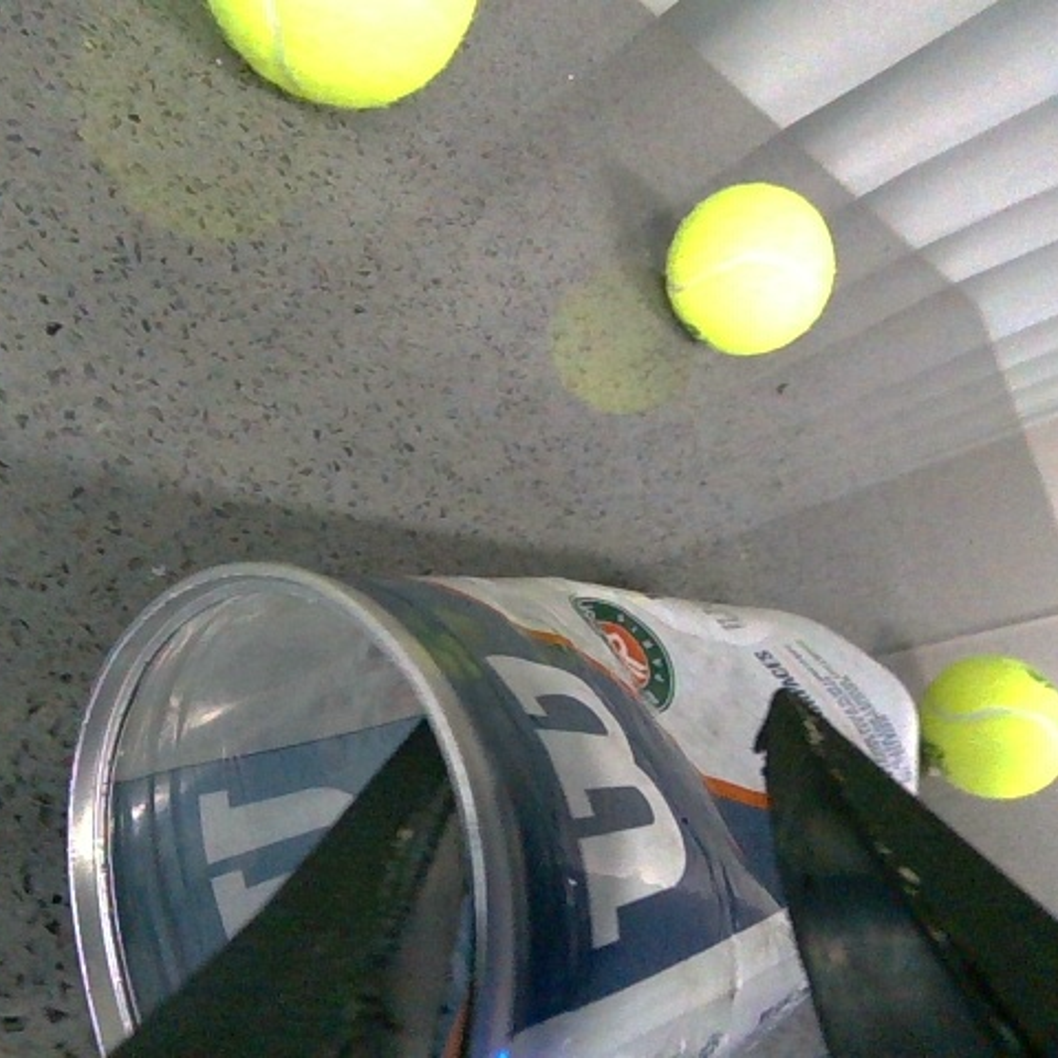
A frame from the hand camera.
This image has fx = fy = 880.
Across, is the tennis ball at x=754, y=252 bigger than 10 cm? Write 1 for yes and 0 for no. 0
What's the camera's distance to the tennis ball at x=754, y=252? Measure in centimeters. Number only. 33
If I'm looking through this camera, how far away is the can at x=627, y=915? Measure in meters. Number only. 0.09
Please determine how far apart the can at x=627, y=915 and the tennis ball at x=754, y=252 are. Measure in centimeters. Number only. 29
